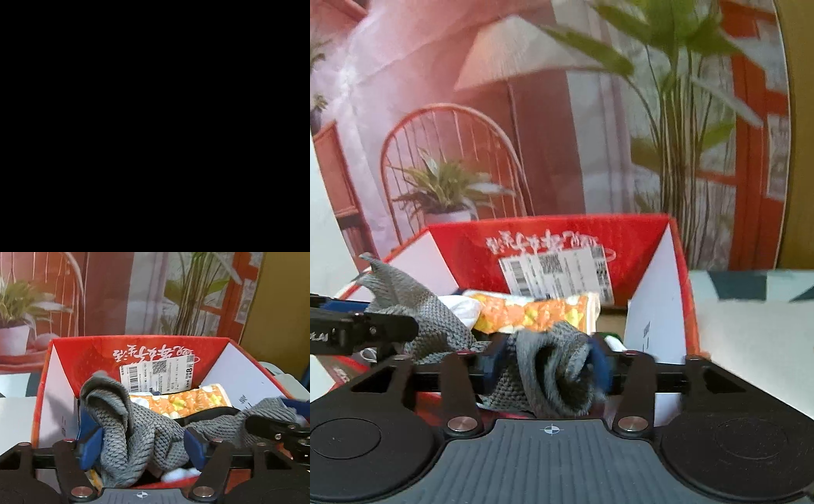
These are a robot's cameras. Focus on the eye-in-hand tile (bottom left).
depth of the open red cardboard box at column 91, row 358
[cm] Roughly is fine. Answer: About 29 cm.
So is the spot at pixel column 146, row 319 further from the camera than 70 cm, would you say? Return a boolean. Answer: false
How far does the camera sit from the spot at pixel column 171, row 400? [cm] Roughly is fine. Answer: 29 cm.
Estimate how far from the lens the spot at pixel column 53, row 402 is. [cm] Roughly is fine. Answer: Approximately 20 cm.
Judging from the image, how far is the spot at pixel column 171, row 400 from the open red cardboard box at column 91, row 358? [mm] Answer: My estimate is 131 mm.
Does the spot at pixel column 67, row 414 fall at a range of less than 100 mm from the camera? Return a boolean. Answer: false
